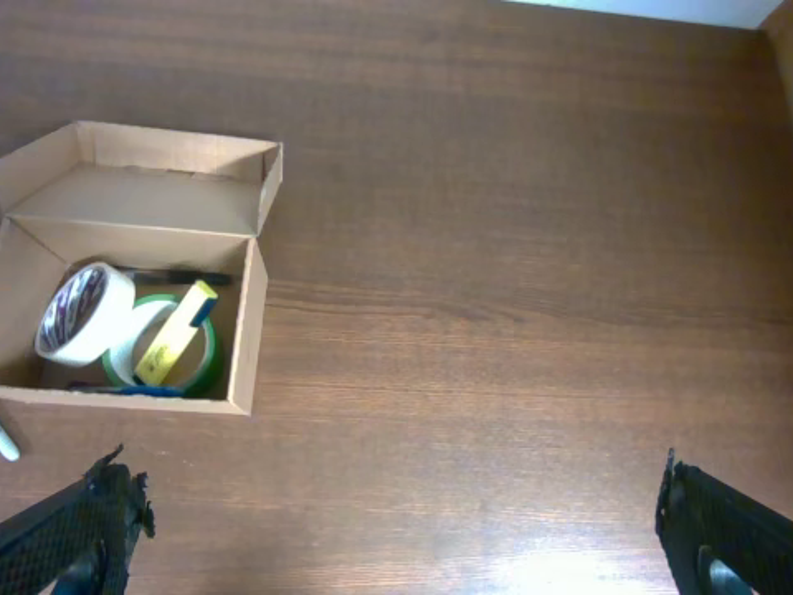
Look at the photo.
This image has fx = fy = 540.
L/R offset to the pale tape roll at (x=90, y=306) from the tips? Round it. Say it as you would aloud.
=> left twenty-six centimetres
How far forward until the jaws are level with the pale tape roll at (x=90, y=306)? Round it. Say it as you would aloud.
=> thirty-two centimetres
